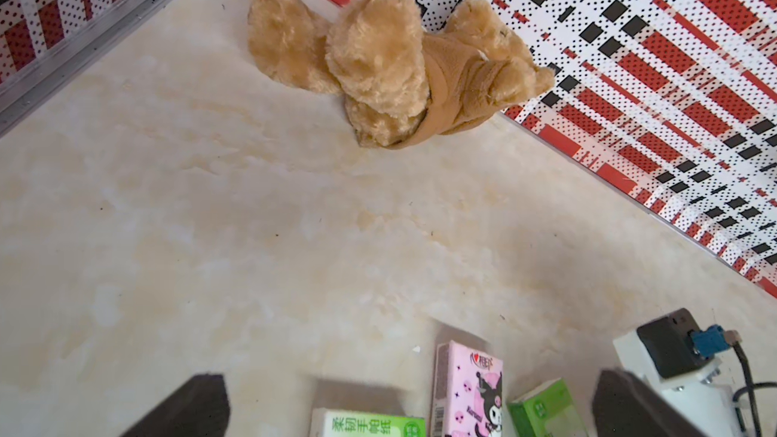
[request] I want to know the distance between the gripper fingertips and the green packet at [553, 434]. (in millimeters)
[reply] 293 mm
